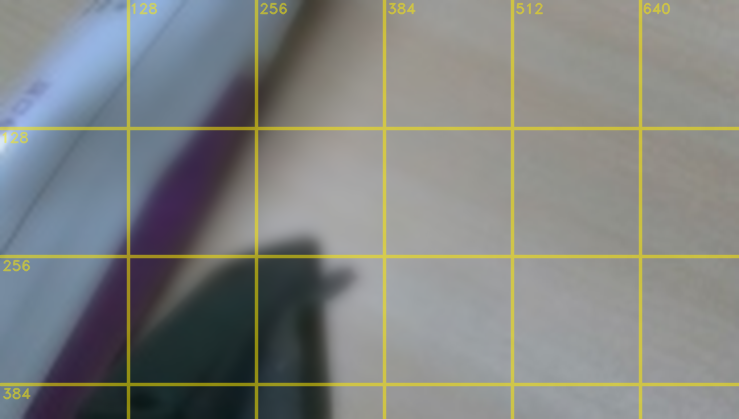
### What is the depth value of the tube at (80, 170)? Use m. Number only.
0.136

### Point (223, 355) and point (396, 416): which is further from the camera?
point (396, 416)

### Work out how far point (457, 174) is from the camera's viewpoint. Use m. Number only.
0.153

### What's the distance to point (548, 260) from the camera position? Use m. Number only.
0.141

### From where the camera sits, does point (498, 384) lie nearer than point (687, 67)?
yes

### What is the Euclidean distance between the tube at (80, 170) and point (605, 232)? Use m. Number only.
0.079

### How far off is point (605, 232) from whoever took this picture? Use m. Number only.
0.141

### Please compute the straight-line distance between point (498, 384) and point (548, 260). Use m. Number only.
0.022

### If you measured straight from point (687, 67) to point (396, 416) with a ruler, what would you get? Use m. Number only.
0.080

